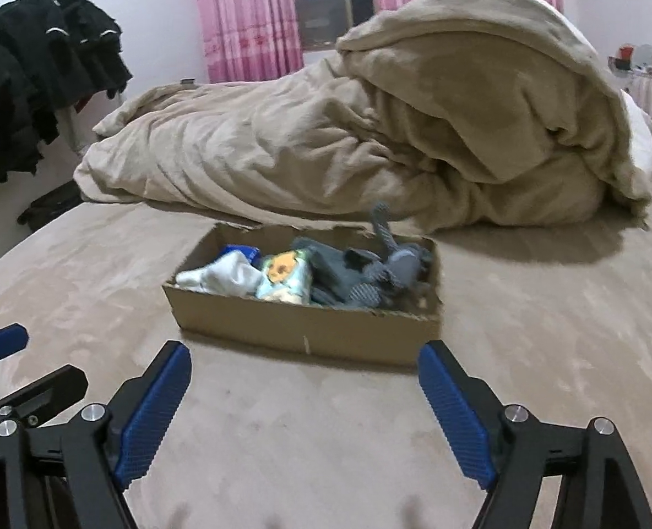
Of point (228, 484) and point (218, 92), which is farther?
point (218, 92)

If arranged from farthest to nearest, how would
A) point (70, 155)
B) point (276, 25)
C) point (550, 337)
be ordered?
point (276, 25) → point (70, 155) → point (550, 337)

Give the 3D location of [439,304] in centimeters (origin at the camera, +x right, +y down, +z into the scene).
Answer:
(9.0, 3.2, 25.8)

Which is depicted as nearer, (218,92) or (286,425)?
(286,425)

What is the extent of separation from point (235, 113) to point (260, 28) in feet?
8.03

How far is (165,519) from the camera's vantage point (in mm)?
175

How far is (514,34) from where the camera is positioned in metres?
0.26

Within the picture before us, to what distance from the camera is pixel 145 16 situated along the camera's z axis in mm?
1797

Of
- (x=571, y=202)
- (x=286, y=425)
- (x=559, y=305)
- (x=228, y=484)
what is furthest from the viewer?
(x=571, y=202)

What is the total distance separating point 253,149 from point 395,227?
0.25 meters

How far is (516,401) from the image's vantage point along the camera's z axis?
236 mm

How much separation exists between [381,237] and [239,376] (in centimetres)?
18.1

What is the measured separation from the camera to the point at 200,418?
0.25 metres

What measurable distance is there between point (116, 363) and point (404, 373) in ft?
0.94

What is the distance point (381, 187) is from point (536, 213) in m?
0.26

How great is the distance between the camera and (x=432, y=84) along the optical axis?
34.3cm

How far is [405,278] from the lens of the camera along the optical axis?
0.858 ft

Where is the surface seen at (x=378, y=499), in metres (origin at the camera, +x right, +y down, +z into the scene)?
(0.038, 0.161, 0.191)

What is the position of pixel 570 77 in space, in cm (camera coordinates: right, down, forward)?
(30.3, -22.1, 28.7)

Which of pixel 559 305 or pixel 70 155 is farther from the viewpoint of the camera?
pixel 70 155

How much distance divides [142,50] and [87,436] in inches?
110.01

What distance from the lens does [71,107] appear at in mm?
1245

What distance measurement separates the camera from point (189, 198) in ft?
1.94
